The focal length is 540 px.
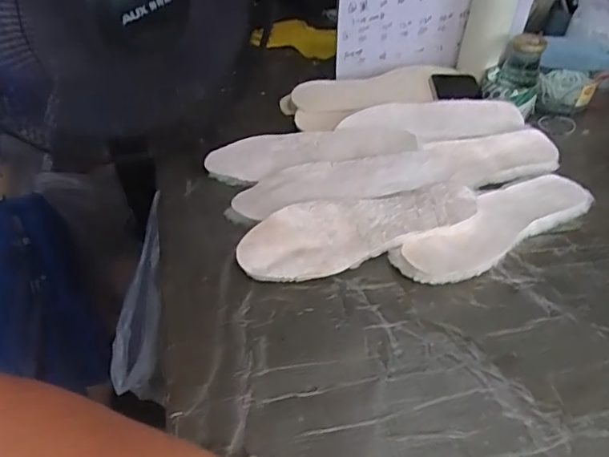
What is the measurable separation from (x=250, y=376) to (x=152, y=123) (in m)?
0.46

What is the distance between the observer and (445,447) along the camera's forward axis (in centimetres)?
44.2

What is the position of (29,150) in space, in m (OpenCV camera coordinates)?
(-0.696, -0.197, 1.356)

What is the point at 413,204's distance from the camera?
0.63 metres

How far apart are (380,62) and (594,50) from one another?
32.9 cm

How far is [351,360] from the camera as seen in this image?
50.3 centimetres

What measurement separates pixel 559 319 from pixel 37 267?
0.94 meters

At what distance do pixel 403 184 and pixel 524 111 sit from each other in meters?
0.29

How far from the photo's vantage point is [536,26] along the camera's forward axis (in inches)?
36.26

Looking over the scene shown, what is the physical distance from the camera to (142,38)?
65.7cm

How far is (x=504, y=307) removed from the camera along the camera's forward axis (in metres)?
0.56

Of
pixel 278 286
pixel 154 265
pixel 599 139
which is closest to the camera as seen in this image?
pixel 278 286

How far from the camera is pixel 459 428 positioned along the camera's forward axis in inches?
17.93

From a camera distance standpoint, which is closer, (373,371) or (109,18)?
(373,371)

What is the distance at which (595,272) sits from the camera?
23.52 inches

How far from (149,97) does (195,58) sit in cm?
10.0

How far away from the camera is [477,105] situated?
30.39 inches

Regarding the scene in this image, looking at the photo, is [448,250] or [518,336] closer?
[518,336]

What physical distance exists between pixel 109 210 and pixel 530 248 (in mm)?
733

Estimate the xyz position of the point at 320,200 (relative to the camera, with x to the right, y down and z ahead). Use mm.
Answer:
(19, -34, 635)

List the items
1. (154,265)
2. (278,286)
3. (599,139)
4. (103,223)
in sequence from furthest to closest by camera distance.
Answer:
(103,223)
(599,139)
(154,265)
(278,286)

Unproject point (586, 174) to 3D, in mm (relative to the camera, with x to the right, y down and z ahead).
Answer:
(387, -74, 737)

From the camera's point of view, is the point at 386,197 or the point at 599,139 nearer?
the point at 386,197
